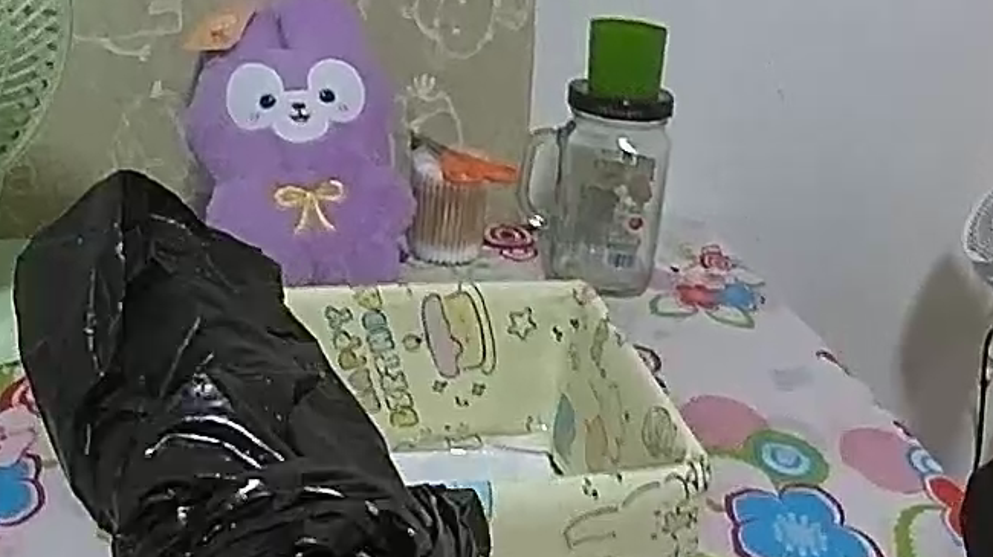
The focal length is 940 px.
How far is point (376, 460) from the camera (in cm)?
10.9
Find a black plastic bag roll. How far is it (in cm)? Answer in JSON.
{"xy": [245, 492], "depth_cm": 9.9}
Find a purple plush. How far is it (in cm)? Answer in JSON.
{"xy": [287, 119], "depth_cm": 58.6}
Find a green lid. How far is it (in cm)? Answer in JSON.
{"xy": [627, 51], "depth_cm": 56.6}
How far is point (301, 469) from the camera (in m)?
0.101
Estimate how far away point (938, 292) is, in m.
0.866
